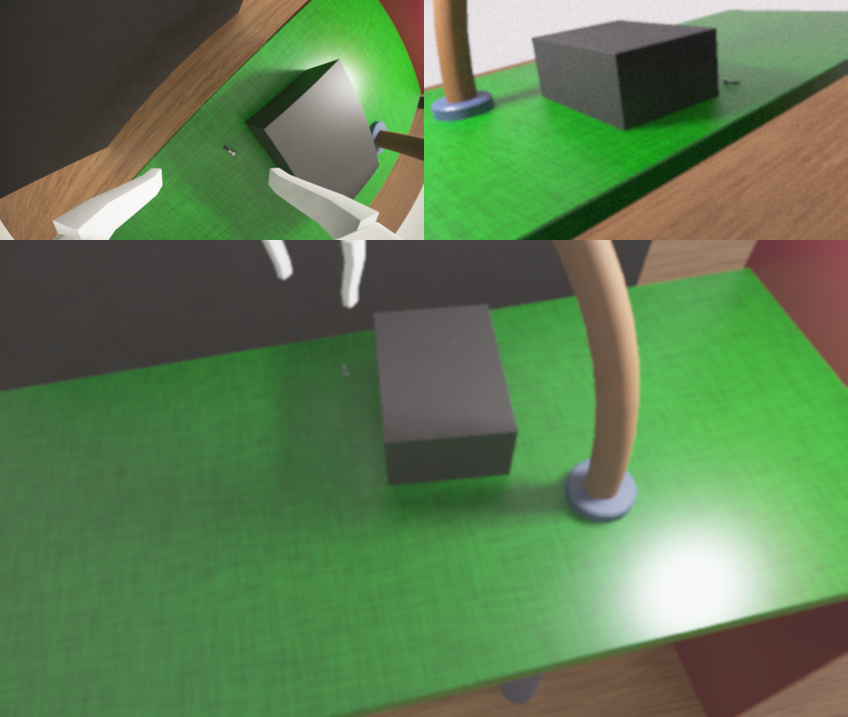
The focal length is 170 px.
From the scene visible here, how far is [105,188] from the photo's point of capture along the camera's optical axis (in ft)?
3.889

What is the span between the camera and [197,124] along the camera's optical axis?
0.956 ft

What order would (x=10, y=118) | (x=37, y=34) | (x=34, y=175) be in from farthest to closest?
(x=34, y=175), (x=10, y=118), (x=37, y=34)

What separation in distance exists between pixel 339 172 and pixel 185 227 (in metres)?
0.300

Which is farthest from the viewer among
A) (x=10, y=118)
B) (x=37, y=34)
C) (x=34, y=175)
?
(x=34, y=175)

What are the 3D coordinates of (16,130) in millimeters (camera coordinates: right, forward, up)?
(-501, 241, -26)

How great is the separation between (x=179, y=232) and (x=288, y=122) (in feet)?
0.979

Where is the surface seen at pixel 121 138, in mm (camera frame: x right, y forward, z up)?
(-665, 1167, -135)

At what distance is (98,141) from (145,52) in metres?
0.653

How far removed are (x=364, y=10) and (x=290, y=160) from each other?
0.518 m

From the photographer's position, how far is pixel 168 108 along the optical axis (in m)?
1.174

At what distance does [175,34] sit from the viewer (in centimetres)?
70.1

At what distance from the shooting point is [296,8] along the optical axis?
117.3 centimetres

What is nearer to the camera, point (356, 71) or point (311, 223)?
point (356, 71)

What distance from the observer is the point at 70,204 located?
1173mm

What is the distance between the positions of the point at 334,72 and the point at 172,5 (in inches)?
20.70

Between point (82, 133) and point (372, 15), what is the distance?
1197 millimetres

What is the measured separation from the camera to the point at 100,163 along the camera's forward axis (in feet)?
3.833

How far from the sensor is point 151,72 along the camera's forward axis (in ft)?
2.784

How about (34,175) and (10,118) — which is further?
(34,175)

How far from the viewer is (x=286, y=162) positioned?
0.206 meters

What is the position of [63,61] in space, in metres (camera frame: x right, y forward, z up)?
(-0.346, 0.287, 0.139)

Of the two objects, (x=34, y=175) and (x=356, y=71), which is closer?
(x=356, y=71)
